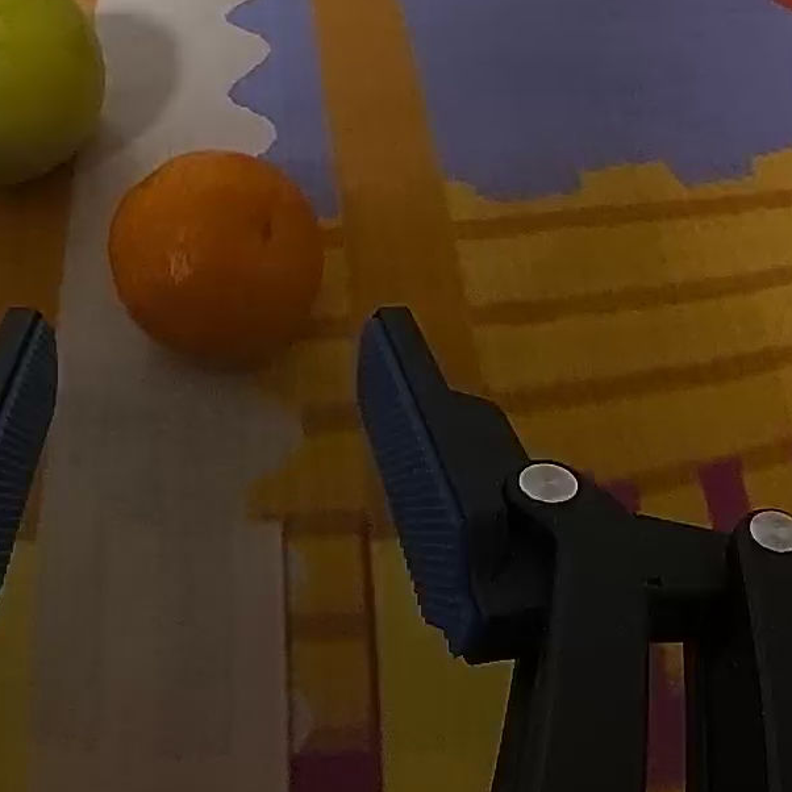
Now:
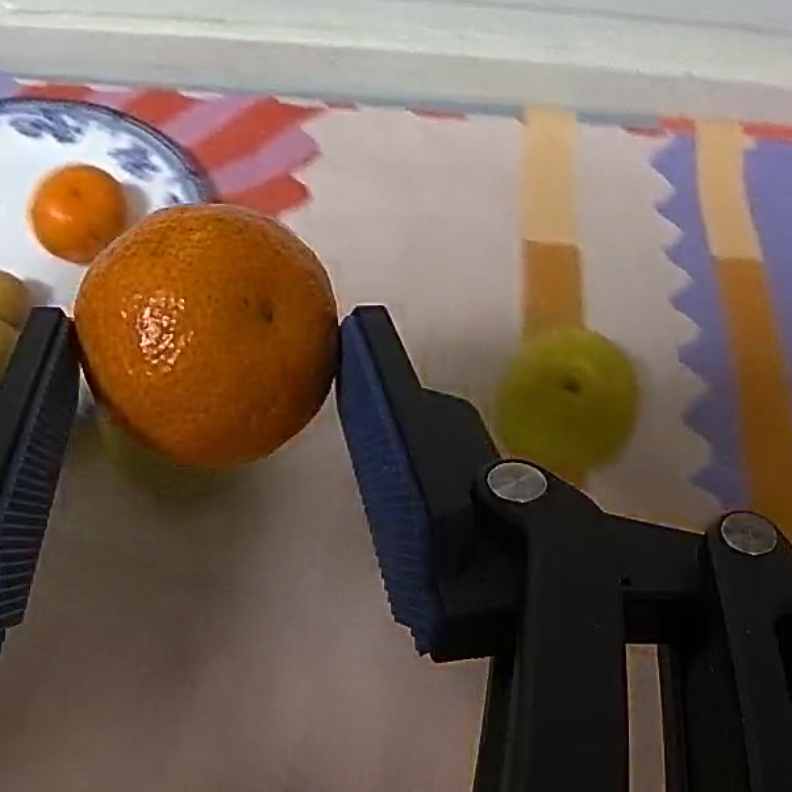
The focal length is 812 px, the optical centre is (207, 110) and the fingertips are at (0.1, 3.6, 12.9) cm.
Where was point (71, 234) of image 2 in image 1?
out of view
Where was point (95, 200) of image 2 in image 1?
out of view
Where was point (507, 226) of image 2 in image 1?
out of view
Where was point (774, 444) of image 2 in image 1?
[383, 112]
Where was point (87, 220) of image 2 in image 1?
out of view
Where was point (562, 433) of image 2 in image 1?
out of view
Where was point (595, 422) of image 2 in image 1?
[2, 80]
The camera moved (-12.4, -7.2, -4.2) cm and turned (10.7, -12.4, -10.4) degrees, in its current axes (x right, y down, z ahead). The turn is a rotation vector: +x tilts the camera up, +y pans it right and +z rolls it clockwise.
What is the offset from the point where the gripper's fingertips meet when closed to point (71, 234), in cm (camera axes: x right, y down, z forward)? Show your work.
Same point in image 1: out of view, so can't triangulate
Depth by eye ≈ 32.4 cm
Right of the camera ≈ -5.5 cm
Down from the camera ≈ 5.1 cm
Offset = (right, down, depth) − fingertips = (-5.5, 5.1, 32.4) − (0.1, 3.6, 12.9) = (-5.6, 1.5, 19.5) cm
Would closing now pinch that exact spot? no
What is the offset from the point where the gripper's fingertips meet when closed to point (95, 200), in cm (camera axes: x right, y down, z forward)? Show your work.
Same point in image 1: out of view, so can't triangulate
Depth by eye ≈ 32.7 cm
Right of the camera = (x − centre x) × depth / focal length = (95 − 207) × 32.7 / 812 = -4.5 cm
Down from the camera = (y − centre y) × depth / focal length = (200 − 110) × 32.7 / 812 = 3.6 cm
Offset = (right, down, depth) − fingertips = (-4.5, 3.6, 32.7) − (0.1, 3.6, 12.9) = (-4.6, 0.0, 19.8) cm
Would closing now pinch that exact spot? no
